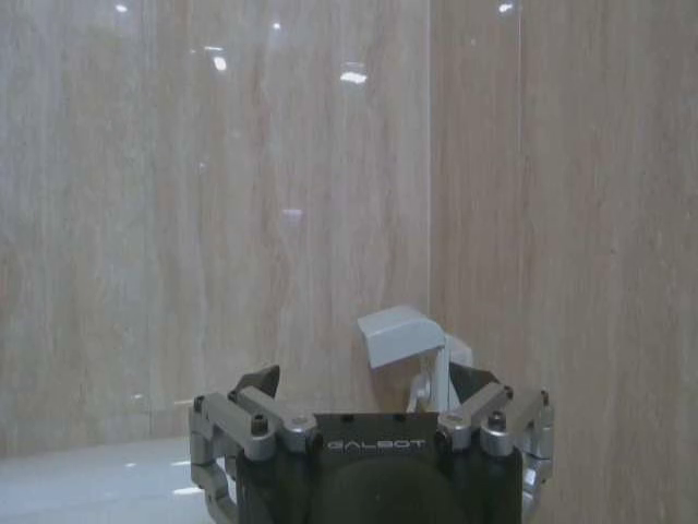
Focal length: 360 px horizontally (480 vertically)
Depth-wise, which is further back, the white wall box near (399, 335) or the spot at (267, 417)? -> The white wall box near (399, 335) is further away.
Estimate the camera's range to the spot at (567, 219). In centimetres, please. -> Depth: 31.3 cm.
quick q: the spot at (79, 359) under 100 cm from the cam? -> yes
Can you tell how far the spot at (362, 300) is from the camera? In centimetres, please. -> About 58.1 cm from the camera.
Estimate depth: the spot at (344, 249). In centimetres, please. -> Approximately 57.8 cm.
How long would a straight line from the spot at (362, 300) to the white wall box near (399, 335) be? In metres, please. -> It comes to 0.131 m.
